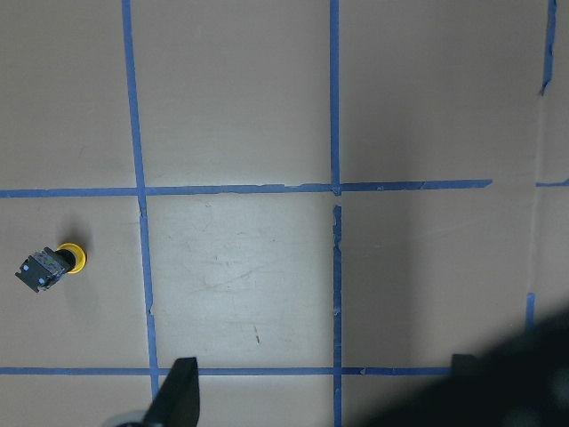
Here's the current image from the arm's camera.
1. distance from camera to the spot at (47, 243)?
roughly 51.5cm
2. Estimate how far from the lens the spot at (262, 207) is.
roughly 50.1cm
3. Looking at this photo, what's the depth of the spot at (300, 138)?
roughly 48.6cm
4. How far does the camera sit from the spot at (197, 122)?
roughly 48.6cm
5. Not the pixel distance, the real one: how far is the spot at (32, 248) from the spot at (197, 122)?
roughly 26.5cm
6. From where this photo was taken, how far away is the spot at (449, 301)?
roughly 51.3cm
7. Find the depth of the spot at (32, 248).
roughly 51.7cm
